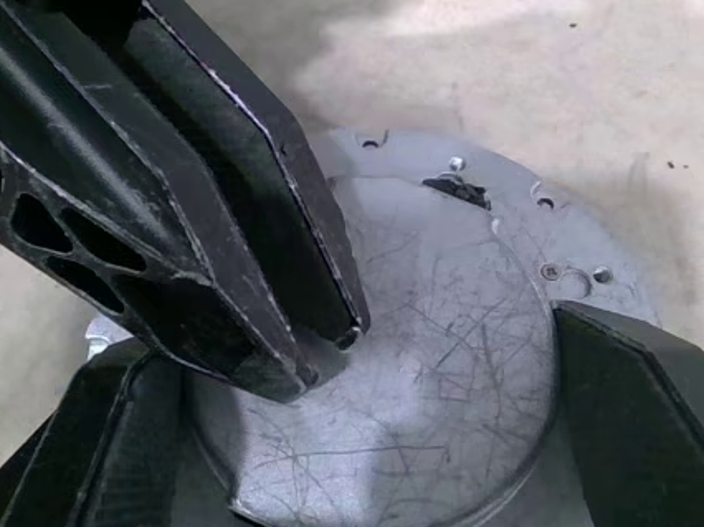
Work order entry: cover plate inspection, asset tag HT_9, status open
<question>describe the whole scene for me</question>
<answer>A round, scratched grey metal part with a flat rim sits on a pale floor. Black gripper fingers come in from the upper left and both lower corners around it. The rim has several holes and at least one screw.</answer>
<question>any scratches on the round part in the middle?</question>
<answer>Yes, its surface is covered in scratches.</answer>
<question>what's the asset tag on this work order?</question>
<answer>The asset tag is HT_9.</answer>
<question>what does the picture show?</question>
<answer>Black gripper fingers positioned around a scratched round grey metal part on a light-coloured floor.</answer>
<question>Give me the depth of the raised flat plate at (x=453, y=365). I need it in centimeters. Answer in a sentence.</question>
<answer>It's roughly 9.8 cm from the lens.</answer>
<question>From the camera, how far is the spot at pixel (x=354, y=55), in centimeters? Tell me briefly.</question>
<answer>Close to 18.0 cm.</answer>
